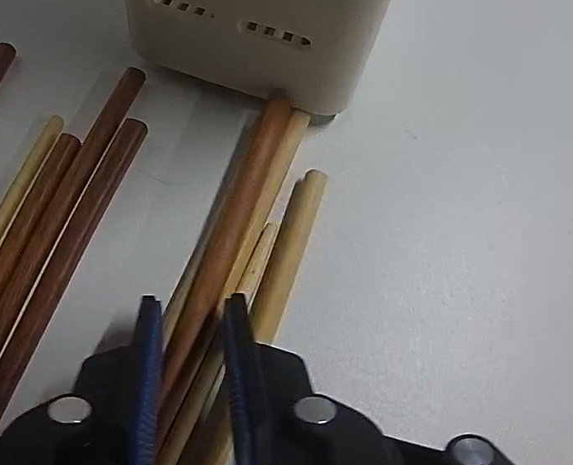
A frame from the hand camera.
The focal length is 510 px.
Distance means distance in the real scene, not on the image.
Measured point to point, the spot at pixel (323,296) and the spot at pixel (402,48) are 9.4 cm apart.
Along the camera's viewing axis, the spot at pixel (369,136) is 15.5 cm out.
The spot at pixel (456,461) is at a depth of 7.2 cm.
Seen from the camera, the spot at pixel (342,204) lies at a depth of 14.6 cm.
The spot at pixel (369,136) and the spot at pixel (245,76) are 4.3 cm apart.
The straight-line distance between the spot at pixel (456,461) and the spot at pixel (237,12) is 10.6 cm.
